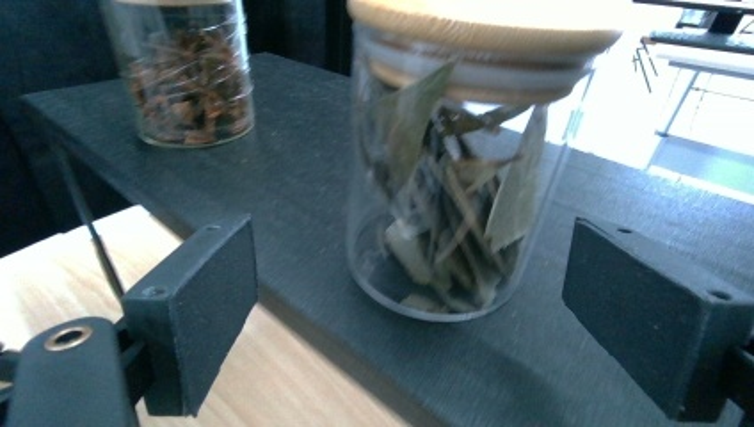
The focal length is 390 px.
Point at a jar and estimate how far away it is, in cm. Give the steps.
Location: (176, 38)
Endpoints: (124, 77), (247, 63)
Apparent size = √((247 − 124)² + (77 − 63)²) = 124 px
Actual size ≈ 6.1 cm
Distance from the camera = focal length × actual size ÷ apparent size = 390 × 6.1 ÷ 124 = 19.2 cm
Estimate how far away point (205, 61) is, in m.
0.190
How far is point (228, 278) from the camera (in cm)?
8.2
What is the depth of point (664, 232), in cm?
17.0
